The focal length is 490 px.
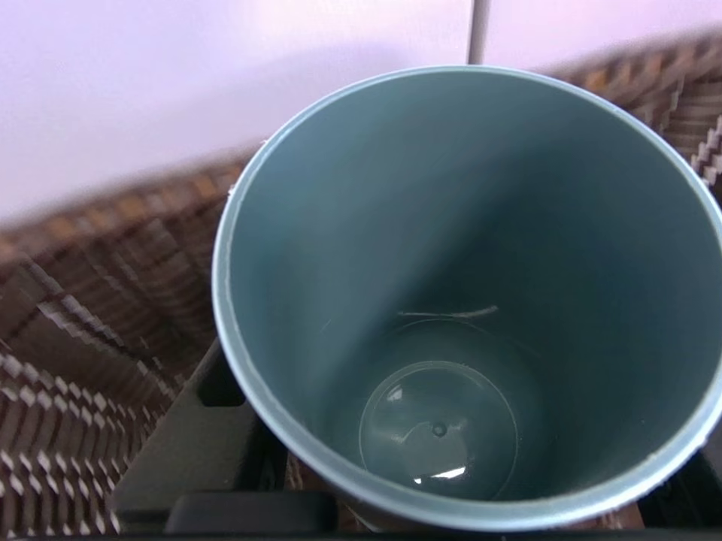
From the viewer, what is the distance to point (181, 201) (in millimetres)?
152

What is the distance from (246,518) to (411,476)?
9.0 cm

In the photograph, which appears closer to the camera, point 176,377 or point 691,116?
point 691,116

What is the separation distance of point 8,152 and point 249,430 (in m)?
0.12

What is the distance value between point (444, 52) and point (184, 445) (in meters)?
0.14

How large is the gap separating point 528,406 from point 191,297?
0.13 m

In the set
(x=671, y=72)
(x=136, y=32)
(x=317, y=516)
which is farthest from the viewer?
(x=671, y=72)

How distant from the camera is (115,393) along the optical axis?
0.678 ft

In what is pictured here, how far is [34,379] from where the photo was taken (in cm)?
17.8

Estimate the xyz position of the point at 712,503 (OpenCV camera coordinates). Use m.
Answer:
(0.055, 0.037, 0.071)

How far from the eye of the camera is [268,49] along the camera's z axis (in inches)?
5.72

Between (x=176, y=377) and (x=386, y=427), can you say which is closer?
(x=386, y=427)

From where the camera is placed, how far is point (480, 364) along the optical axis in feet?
0.53

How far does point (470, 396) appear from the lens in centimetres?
15.9

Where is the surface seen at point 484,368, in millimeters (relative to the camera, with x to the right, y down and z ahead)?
(42, 33, 161)

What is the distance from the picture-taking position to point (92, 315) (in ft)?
0.60

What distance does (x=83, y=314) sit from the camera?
0.18 metres
